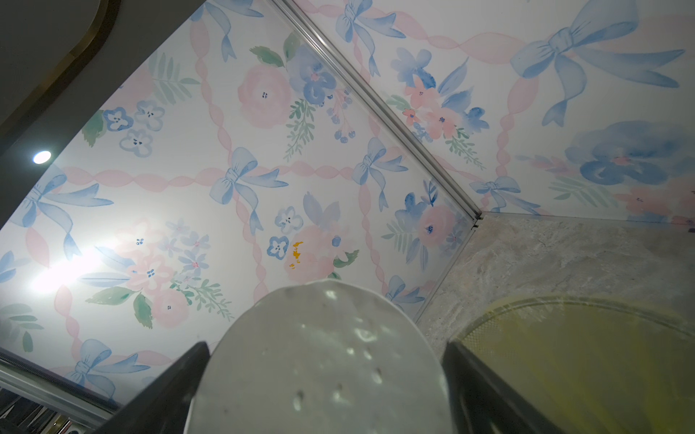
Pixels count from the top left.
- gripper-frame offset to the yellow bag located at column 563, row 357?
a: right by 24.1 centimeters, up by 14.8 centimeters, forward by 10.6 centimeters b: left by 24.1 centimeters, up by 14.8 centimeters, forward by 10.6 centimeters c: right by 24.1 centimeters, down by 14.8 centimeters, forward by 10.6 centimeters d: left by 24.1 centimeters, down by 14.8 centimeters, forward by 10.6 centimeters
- c
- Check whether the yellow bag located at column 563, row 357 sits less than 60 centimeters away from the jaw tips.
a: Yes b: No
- a
